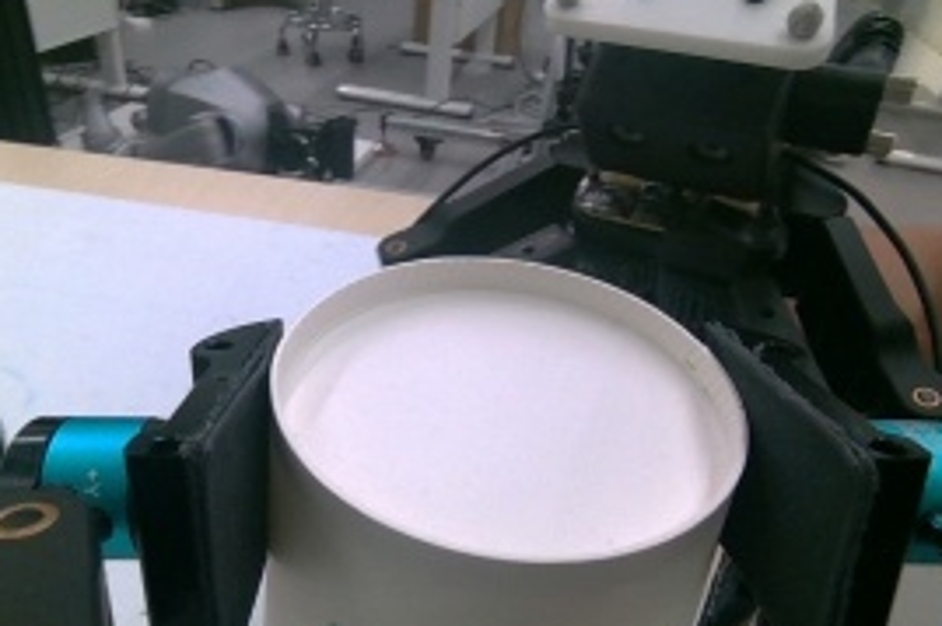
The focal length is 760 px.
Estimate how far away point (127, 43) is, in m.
3.071
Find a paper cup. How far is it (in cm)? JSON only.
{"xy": [509, 456], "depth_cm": 7.7}
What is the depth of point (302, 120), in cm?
197.3
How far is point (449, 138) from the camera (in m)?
2.382
